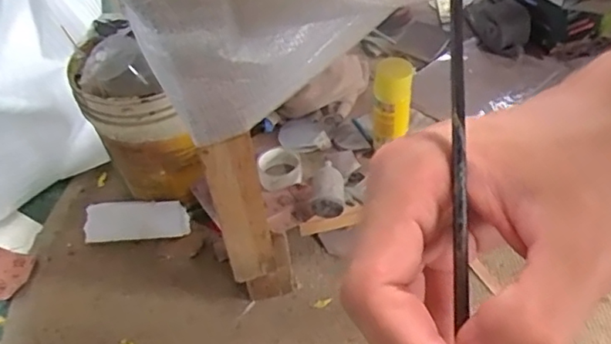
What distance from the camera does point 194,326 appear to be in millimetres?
1148

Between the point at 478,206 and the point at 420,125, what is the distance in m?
1.029

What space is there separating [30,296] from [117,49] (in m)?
0.552

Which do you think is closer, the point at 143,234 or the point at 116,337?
the point at 116,337

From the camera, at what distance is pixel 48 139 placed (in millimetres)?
1364

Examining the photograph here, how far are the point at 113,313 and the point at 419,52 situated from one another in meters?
0.908

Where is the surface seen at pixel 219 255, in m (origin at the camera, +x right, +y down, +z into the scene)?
(-0.188, 0.183, 1.258)

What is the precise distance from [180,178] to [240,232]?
0.319m

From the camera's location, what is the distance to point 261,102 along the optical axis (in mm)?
818

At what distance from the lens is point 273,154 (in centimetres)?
112.5

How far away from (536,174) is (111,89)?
1.025m

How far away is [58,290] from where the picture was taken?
1.210 metres

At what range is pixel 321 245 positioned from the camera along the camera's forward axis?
49.68 inches

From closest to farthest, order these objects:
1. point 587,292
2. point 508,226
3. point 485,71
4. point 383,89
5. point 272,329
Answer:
point 587,292 → point 508,226 → point 383,89 → point 272,329 → point 485,71

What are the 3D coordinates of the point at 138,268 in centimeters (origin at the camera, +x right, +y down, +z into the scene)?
(-36.2, 20.8, 124.8)

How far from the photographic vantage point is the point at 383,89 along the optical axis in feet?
3.290

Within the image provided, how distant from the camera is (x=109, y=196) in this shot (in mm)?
1493

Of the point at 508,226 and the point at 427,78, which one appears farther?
the point at 427,78

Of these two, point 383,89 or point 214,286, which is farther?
point 214,286

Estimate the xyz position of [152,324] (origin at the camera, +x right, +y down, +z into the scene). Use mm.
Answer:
(-306, 305, 1153)

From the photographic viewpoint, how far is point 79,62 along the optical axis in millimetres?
1204

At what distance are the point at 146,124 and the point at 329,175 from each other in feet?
1.258

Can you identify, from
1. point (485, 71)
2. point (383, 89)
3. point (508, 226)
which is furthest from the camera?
point (485, 71)
